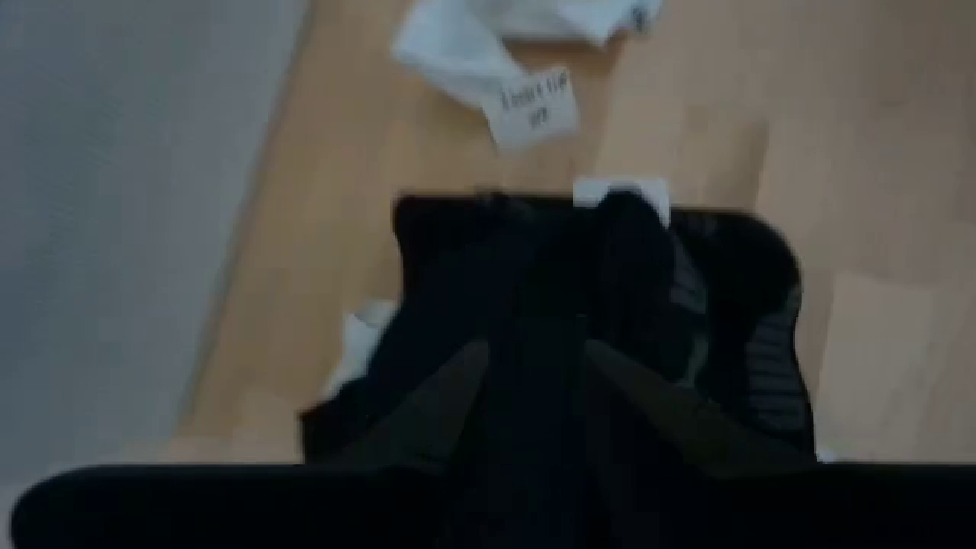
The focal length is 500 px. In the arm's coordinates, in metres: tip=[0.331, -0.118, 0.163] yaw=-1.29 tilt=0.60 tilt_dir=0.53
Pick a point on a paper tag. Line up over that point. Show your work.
Paper tag: at (529, 112)
Going straight down, the gripper lands at: (552, 377)
Offset right in the image ≈ -0.012 m
Offset up in the image ≈ 0.147 m
Image right, in the arm's axes = (cos(yaw), sin(yaw)) = (cos(-1.29), sin(-1.29)) = (0.277, -0.961)
Image up, in the arm's axes = (-sin(yaw), cos(yaw)) = (0.961, 0.277)
Move = offset right × image right + offset up × image up = -0.012 × (0.277, -0.961) + 0.147 × (0.961, 0.277) = (0.138, 0.052) m
Goal = tip + move = (0.331, -0.118) + (0.138, 0.052) = (0.469, -0.066) m
Length of the move = √(0.138² + 0.052²) = 0.147 m
Lined up to begin with (within 0.02 m)? 0.147 ≥ 0.02, so no
